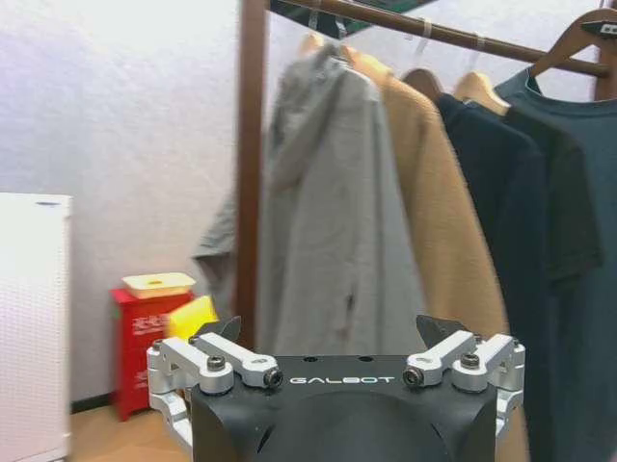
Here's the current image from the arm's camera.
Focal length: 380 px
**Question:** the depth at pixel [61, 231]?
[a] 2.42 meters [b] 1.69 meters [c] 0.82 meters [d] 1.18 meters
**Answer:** d

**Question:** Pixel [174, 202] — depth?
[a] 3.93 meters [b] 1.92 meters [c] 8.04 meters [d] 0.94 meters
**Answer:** b

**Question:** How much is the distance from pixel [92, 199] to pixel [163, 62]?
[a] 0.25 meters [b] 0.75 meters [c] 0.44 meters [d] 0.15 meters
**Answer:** b

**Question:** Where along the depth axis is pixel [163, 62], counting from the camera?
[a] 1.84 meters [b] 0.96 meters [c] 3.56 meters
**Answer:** a

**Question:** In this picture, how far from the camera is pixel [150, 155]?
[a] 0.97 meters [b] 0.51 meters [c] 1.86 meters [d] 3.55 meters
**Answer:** c

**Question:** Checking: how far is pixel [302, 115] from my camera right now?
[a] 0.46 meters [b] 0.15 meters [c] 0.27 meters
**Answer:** a

